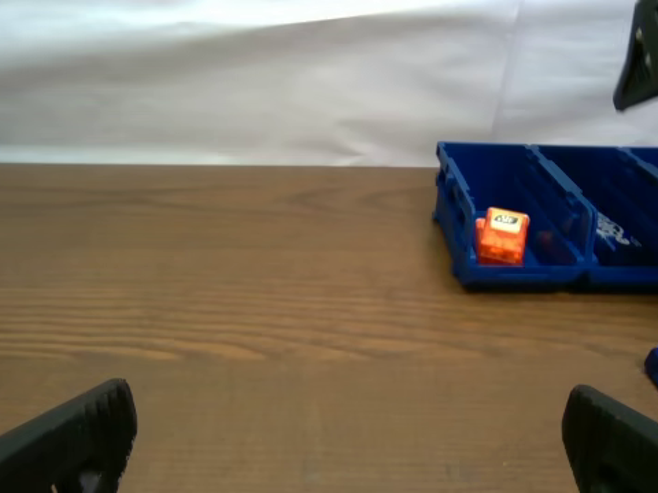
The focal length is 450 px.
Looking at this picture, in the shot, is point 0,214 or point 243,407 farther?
point 0,214

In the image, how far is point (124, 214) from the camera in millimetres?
496

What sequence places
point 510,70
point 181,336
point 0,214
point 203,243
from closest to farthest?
point 181,336 < point 203,243 < point 0,214 < point 510,70

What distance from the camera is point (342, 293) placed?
38.4 centimetres

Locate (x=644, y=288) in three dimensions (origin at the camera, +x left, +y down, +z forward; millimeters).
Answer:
(-277, 37, 380)

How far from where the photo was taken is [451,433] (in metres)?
0.27

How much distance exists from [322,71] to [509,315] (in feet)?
1.17

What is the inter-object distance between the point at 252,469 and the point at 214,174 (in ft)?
1.36

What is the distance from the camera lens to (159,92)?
55.6cm

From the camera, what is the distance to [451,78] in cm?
53.7

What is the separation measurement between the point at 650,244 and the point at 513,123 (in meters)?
0.23

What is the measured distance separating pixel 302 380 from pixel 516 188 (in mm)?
314

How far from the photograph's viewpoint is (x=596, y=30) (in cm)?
50.6

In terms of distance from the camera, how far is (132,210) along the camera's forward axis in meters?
0.51

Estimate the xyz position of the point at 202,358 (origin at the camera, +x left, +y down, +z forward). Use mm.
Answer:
(91, 81, 322)

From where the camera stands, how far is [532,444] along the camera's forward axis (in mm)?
264

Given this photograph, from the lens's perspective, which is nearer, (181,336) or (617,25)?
(181,336)
